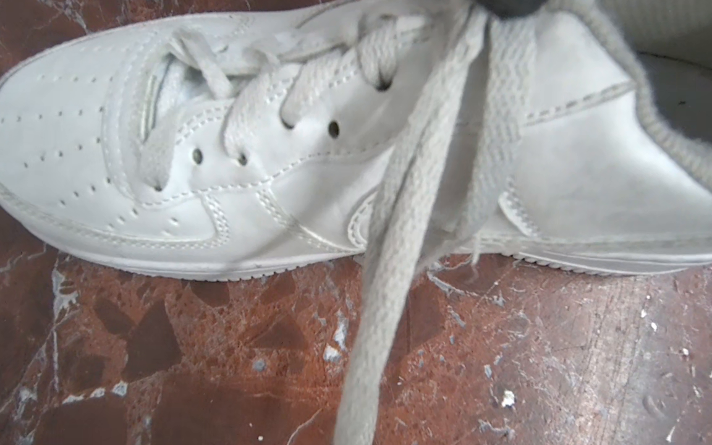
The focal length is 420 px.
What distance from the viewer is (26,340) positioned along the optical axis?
17.1 cm

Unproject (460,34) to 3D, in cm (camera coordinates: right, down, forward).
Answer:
(1.9, -3.2, 8.0)

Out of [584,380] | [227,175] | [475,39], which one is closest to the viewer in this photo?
[475,39]

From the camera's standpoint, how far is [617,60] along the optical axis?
79 millimetres

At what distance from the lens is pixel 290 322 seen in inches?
6.83

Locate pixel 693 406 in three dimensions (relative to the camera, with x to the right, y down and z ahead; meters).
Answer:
(0.133, 0.069, 0.168)

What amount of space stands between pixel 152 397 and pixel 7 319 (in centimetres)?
7.3

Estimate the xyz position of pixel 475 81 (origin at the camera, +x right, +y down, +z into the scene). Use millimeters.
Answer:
(23, -25, 84)

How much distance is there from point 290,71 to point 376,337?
0.201 ft

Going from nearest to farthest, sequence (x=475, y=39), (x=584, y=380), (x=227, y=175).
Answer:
(x=475, y=39)
(x=227, y=175)
(x=584, y=380)

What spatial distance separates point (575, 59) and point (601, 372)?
0.137 meters

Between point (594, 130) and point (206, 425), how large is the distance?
16.5cm

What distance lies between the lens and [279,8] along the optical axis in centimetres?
20.1

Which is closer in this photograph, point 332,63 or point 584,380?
point 332,63

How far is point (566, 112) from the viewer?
0.082 meters

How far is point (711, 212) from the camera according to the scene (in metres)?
0.088

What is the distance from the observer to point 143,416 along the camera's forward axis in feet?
0.544

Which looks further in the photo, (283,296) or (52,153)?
(283,296)

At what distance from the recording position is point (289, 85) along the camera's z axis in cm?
10.0

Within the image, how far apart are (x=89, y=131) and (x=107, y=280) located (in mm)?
77

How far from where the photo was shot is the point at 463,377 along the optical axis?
0.170m

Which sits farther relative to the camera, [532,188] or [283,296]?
[283,296]

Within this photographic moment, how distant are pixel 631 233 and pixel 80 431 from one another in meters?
0.205
